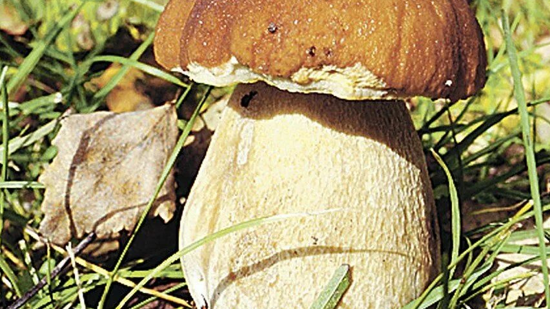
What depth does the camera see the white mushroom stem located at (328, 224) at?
I'd estimate 15.2 in.
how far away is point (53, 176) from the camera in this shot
It's roughly 16.5 in from the lens.
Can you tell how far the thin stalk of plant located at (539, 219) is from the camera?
The thin stalk of plant located at (539, 219) sits about 13.6 in away.
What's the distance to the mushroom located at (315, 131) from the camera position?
Close to 15.5 in.
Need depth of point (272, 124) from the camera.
15.8 in.
